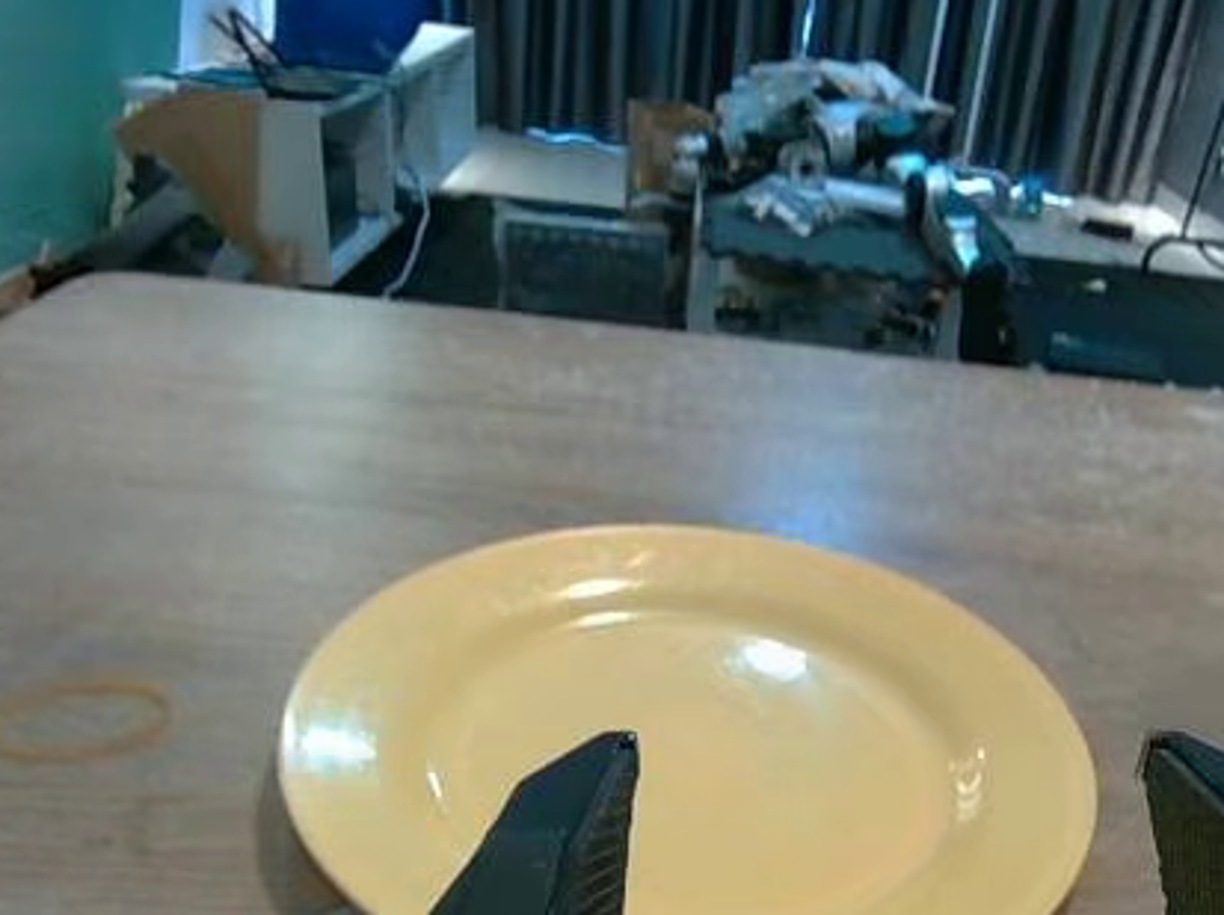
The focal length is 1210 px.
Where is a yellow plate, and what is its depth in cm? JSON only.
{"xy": [689, 756], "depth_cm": 31.4}
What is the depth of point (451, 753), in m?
0.297
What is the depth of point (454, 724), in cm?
30.8
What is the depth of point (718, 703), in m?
0.335
